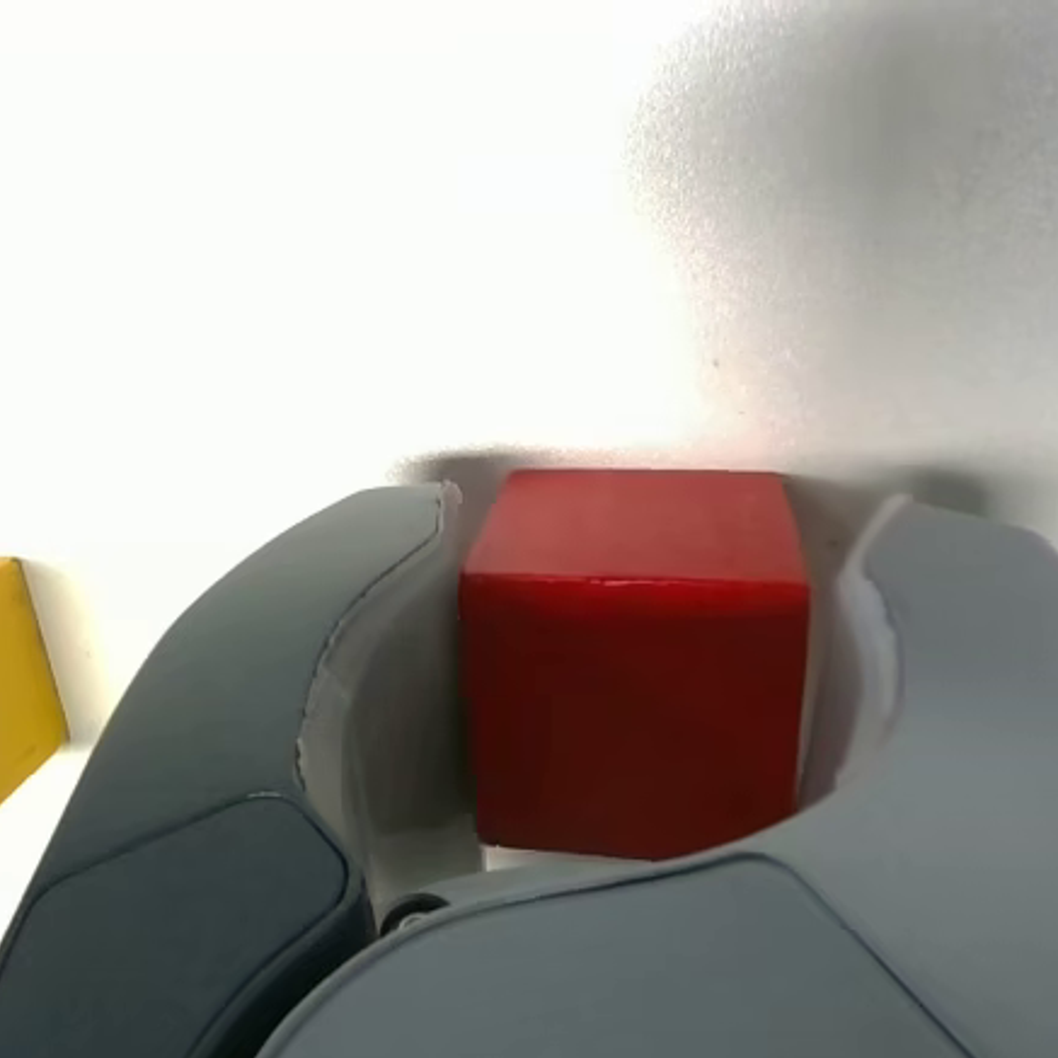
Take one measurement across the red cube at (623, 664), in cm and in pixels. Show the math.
True size ≈ 4.0 cm
Endpoints: (461, 664), (807, 664)
Size in the image = 807 − 461 = 346 px
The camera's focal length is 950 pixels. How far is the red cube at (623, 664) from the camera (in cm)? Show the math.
Distance from the camera = focal length × true size ÷ size in the image = 950 × 4.0 ÷ 346 = 11.0 cm
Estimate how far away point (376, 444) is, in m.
0.151
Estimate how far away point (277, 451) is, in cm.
15.5
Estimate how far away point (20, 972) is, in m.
0.064
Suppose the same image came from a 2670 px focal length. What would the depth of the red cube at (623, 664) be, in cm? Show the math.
Distance from the camera = focal length × true size ÷ size in the image = 2670 × 4.0 ÷ 346 = 30.9 cm
